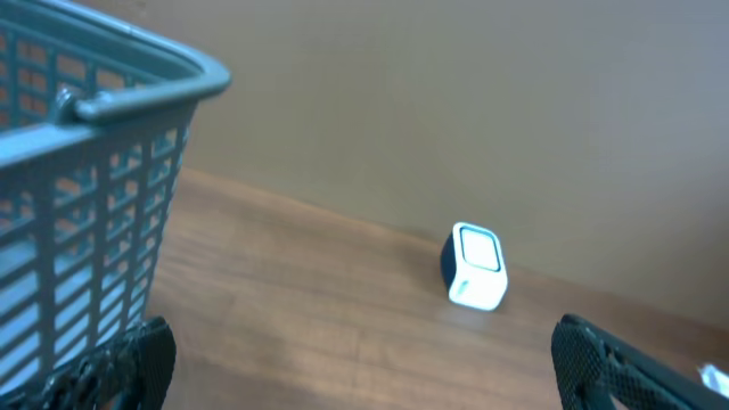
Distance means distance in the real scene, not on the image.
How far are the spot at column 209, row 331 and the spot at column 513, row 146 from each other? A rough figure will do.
553 millimeters
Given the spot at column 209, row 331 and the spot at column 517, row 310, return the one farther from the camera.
the spot at column 517, row 310
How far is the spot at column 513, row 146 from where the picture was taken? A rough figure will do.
649 millimeters
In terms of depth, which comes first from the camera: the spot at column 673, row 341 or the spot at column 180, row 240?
the spot at column 180, row 240
